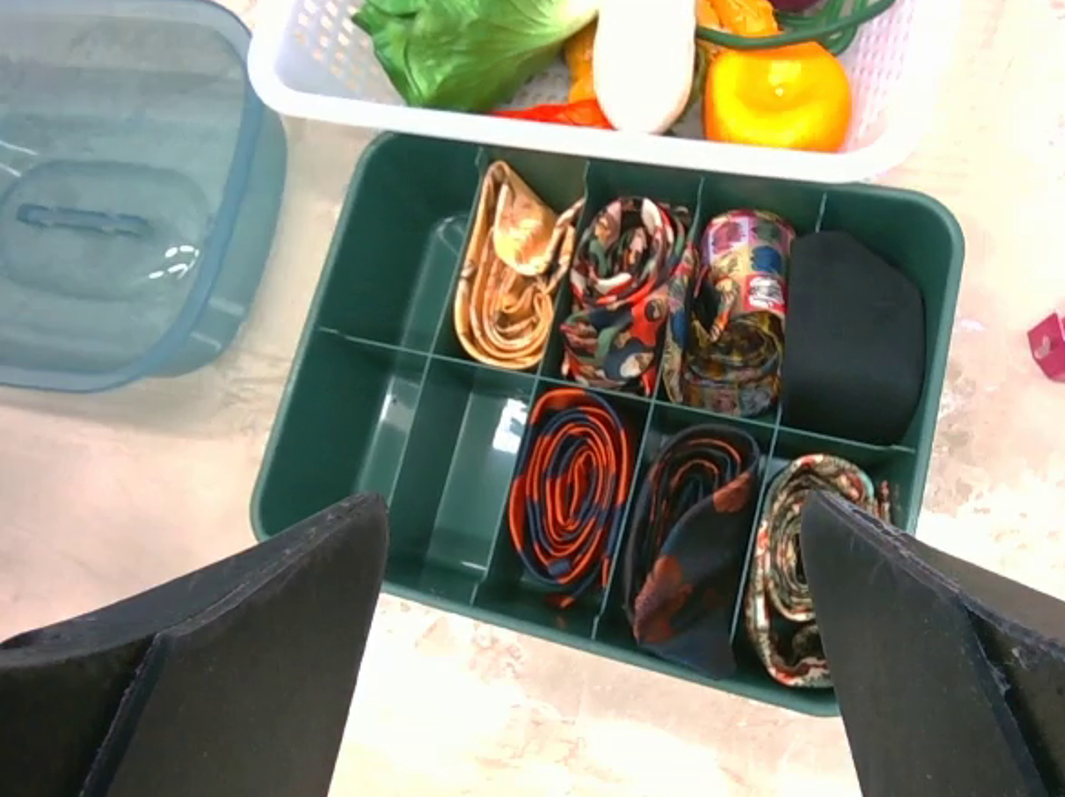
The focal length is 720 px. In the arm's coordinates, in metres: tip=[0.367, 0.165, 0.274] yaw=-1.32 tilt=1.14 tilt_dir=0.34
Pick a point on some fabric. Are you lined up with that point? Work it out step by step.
Fabric: at (689, 526)
Spot straight below the gripper: (663, 559)
Offset right in the image ~ 0.011 m
Offset up in the image ~ 0.015 m
Image right, in the arm's axes = (cos(yaw), sin(yaw)) = (cos(-1.32), sin(-1.32)) = (0.248, -0.969)
Image up, in the arm's axes = (-sin(yaw), cos(yaw)) = (0.969, 0.248)
Move = offset right * image right + offset up * image up = 0.011 * (0.248, -0.969) + 0.015 * (0.969, 0.248) = (0.017, -0.007) m
Target = tip + move = (0.367, 0.165) + (0.017, -0.007) = (0.384, 0.158) m
Distance to move = sqrt(0.017**2 + (-0.007)**2) = 0.018 m
Lined up (within 0.02 m)? 0.018 < 0.02, so yes
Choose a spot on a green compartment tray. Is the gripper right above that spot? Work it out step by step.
Green compartment tray: at (390, 413)
Spot straight below the gripper: (663, 559)
Offset right in the image ~ -0.170 m
Offset up in the image ~ 0.092 m
Image right, in the arm's axes = (cos(yaw), sin(yaw)) = (cos(-1.32), sin(-1.32)) = (0.248, -0.969)
Image up, in the arm's axes = (-sin(yaw), cos(yaw)) = (0.969, 0.248)
Move = offset right * image right + offset up * image up = -0.170 * (0.248, -0.969) + 0.092 * (0.969, 0.248) = (0.047, 0.188) m
Target = tip + move = (0.367, 0.165) + (0.047, 0.188) = (0.414, 0.353) m
Distance to move = sqrt(0.047**2 + 0.188**2) = 0.194 m
Lined up (within 0.02 m)? 0.194 >= 0.02, so no
